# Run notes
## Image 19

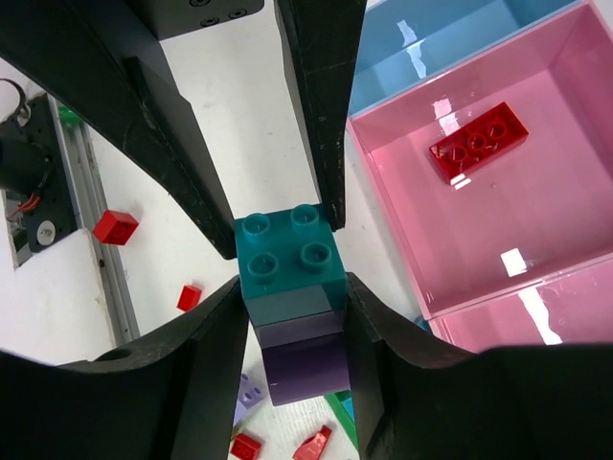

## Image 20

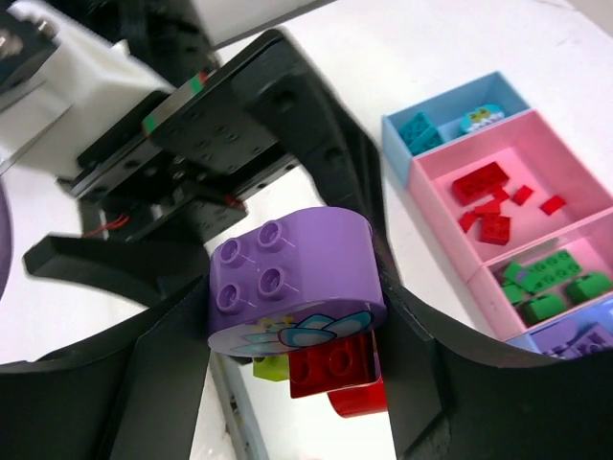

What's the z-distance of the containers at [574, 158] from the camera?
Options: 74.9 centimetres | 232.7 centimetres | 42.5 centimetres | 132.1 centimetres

42.5 centimetres

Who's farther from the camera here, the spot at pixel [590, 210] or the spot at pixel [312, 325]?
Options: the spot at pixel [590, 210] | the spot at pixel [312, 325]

the spot at pixel [590, 210]

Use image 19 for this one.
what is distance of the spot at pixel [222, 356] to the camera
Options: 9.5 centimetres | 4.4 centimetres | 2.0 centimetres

9.5 centimetres

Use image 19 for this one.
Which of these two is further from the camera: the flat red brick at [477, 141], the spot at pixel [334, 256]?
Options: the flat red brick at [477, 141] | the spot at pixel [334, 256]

the flat red brick at [477, 141]

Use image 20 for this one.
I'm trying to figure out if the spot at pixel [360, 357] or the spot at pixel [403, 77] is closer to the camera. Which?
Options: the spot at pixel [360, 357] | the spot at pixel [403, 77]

the spot at pixel [360, 357]

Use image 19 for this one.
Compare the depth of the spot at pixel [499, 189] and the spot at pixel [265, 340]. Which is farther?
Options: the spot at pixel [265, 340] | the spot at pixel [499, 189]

the spot at pixel [499, 189]

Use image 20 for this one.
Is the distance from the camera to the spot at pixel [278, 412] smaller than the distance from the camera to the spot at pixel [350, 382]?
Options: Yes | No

No

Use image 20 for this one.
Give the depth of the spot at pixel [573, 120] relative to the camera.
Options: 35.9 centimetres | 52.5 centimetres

52.5 centimetres

